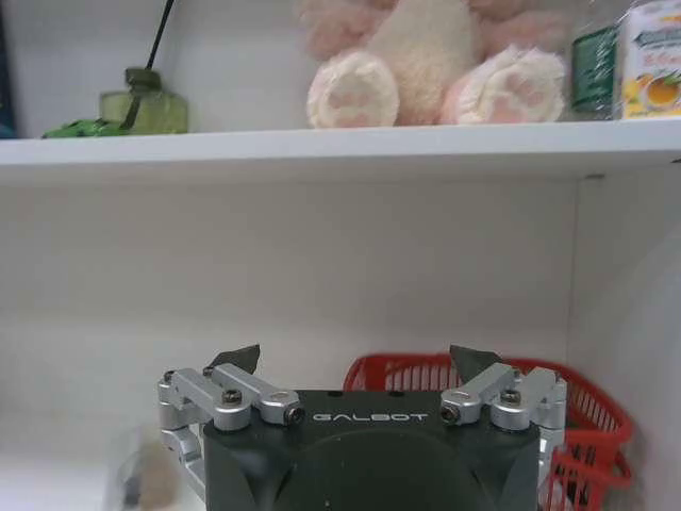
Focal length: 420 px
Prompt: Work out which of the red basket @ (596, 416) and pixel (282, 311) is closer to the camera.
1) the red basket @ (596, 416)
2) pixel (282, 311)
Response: 1) the red basket @ (596, 416)

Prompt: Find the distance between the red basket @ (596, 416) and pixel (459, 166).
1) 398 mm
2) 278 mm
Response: 2) 278 mm

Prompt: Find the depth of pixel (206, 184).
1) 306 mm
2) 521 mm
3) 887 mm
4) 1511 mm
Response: 2) 521 mm

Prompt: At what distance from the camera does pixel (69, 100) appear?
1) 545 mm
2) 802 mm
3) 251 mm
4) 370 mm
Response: 1) 545 mm

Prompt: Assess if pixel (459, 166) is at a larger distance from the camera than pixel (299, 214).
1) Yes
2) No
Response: 2) No

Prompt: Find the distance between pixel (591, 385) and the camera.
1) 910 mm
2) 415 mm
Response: 2) 415 mm

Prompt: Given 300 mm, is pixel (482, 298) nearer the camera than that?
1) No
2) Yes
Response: 1) No

